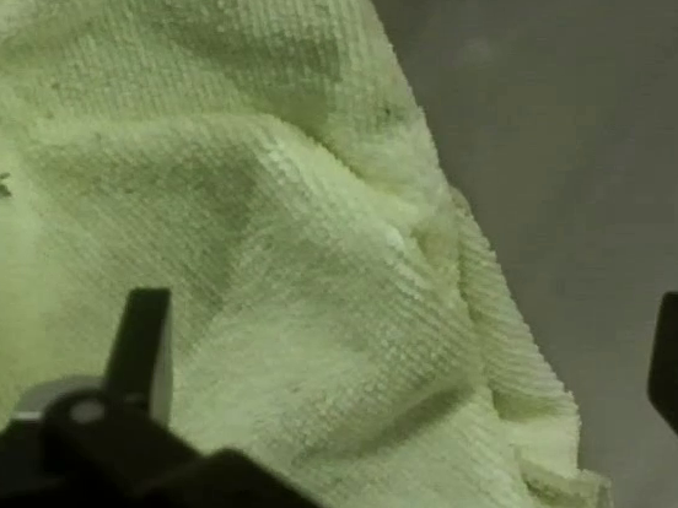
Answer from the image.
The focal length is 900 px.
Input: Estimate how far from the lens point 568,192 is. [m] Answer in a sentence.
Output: Seen from the camera, point 568,192 lies at a depth of 0.219 m.
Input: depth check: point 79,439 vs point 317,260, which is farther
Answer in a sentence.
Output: For point 79,439 versus point 317,260, the deeper object is point 317,260.
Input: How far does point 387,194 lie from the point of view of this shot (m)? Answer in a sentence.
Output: Point 387,194 lies at roughly 0.197 m from the camera.
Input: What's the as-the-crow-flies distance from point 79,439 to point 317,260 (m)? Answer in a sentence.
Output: A straight line from point 79,439 to point 317,260 would be 0.092 m long.
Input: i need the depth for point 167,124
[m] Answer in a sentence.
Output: The depth of point 167,124 is 0.192 m.
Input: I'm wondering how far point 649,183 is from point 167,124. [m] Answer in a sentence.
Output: Going straight from point 167,124 to point 649,183 covers 0.113 m.
